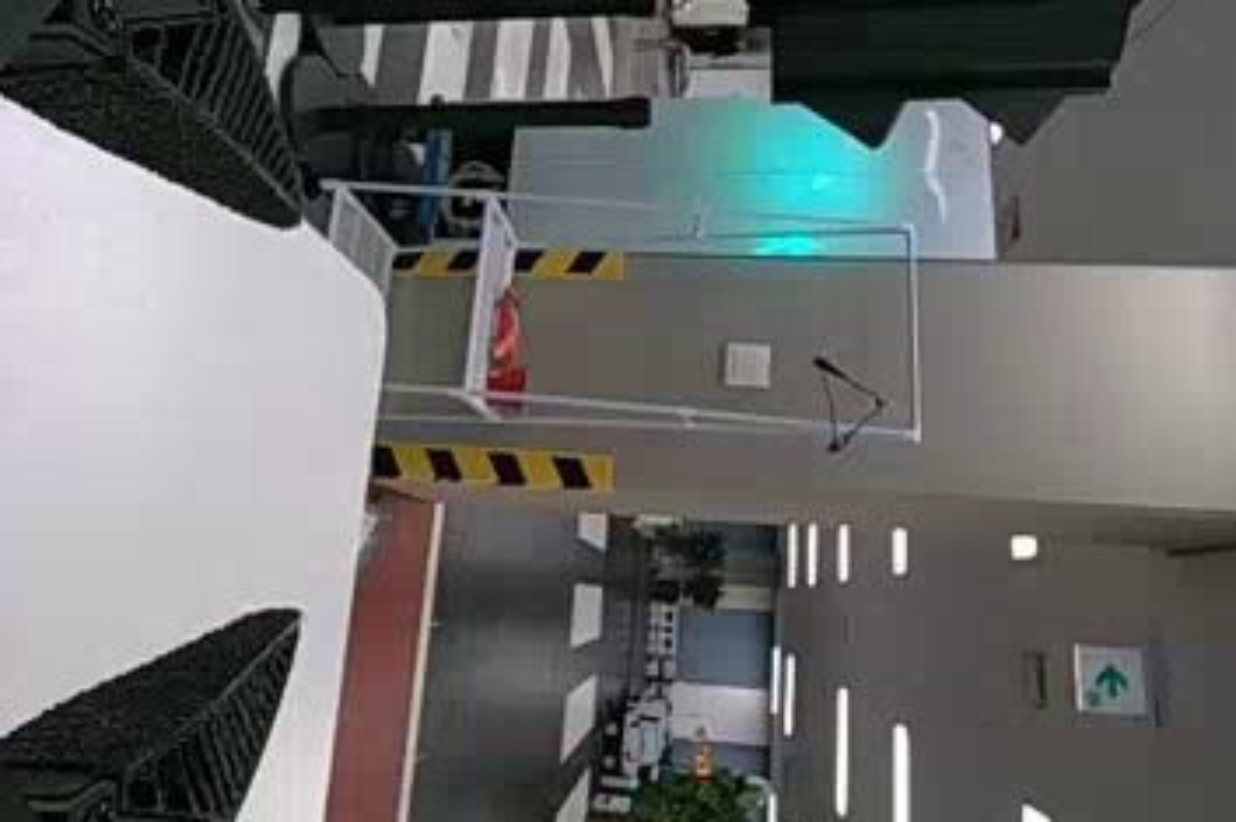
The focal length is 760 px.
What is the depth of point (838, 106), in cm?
175.5
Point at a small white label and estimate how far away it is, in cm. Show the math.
Location: (1111, 666)
Opposite edges: (1113, 648), (1113, 715)
Span in the image = 715 − 648 = 67 px
Physical span ≈ 22.9 cm
Distance = focal length × physical span / span in the image = 760 × 22.9 / 67 = 259.8 cm
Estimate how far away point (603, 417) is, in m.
2.174
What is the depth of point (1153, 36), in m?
3.001
